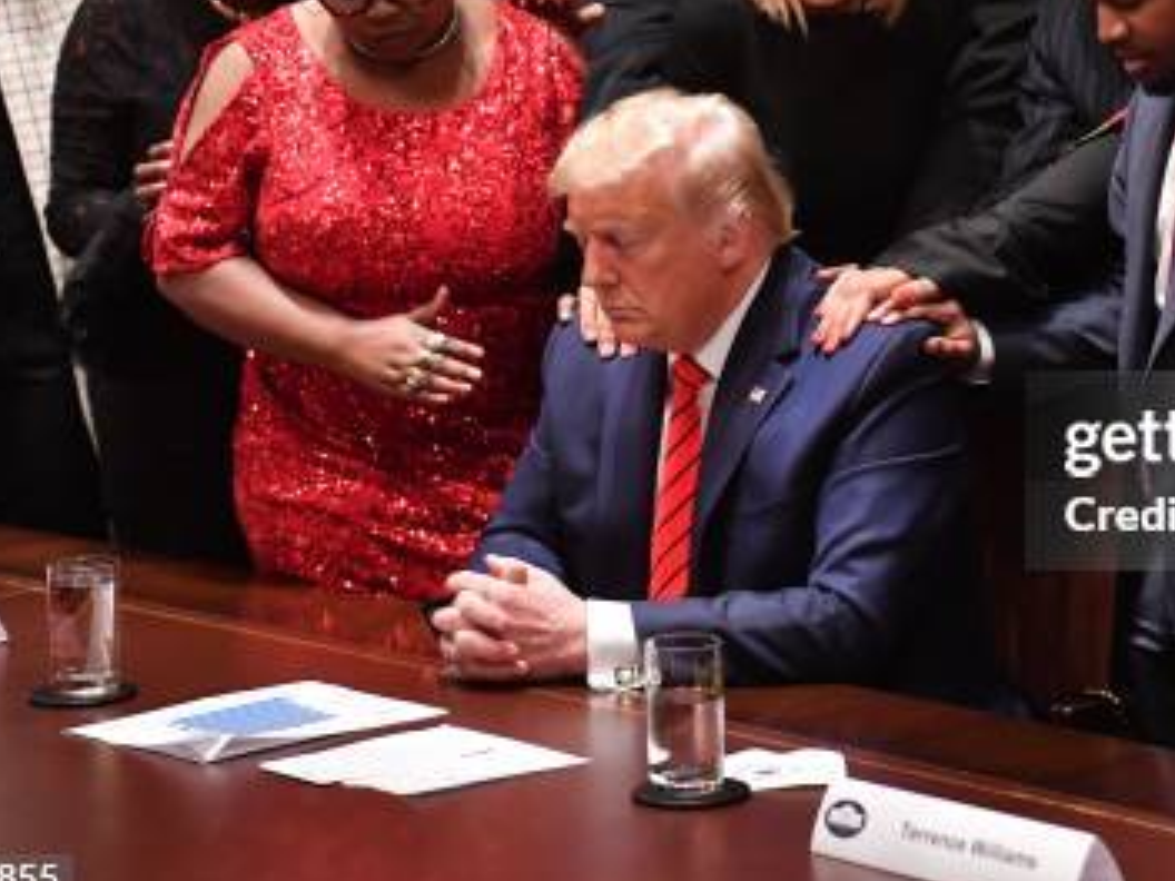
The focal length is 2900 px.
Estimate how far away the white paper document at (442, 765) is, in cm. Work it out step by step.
Opposite edges: (263, 767), (584, 759)
Actual span ≈ 25.4 cm
Span in the image = √((584 - 263)² + (767 - 759)²) = 321 px
Depth = focal length · actual span / span in the image = 2900 · 25.4 / 321 = 229.5 cm
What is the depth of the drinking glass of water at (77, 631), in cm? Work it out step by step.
Opposite edges: (83, 554), (83, 708)
Actual span ≈ 13.3 cm
Span in the image = 708 - 554 = 154 px
Depth = focal length · actual span / span in the image = 2900 · 13.3 / 154 = 250.5 cm
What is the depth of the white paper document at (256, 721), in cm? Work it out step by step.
Opposite edges: (69, 730), (444, 712)
Actual span ≈ 31.2 cm
Span in the image = √((444 - 69)² + (730 - 712)²) = 375 px
Depth = focal length · actual span / span in the image = 2900 · 31.2 / 375 = 241.3 cm
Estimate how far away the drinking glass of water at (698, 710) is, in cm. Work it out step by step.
Opposite edges: (691, 632), (691, 809)
Actual span ≈ 13.2 cm
Span in the image = 809 - 632 = 177 px
Depth = focal length · actual span / span in the image = 2900 · 13.2 / 177 = 216.3 cm
